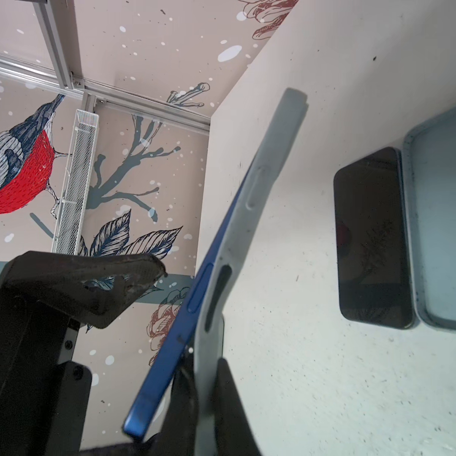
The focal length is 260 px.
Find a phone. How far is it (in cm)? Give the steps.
Pixel: (374, 287)
Opposite edges: (363, 158), (377, 324)
Span in pixels = sqrt((377 - 363)^2 + (324 - 158)^2) = 167 px
True span ≈ 14.5 cm
Depth = focal length * true span / span in pixels = 260 * 14.5 / 167 = 22.6 cm
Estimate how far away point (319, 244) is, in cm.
30.6
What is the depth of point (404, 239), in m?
0.208
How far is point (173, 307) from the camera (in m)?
0.777
